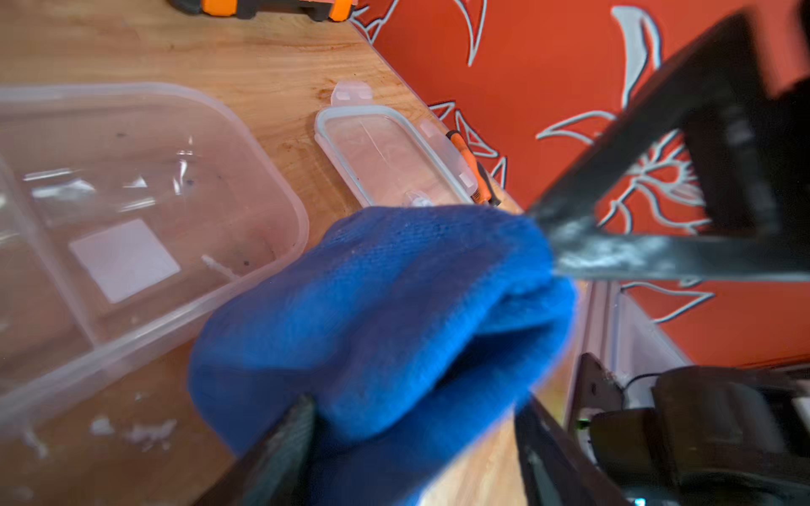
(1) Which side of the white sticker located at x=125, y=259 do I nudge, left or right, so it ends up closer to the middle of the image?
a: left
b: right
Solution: a
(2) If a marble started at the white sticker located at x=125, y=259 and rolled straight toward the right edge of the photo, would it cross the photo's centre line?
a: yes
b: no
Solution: a
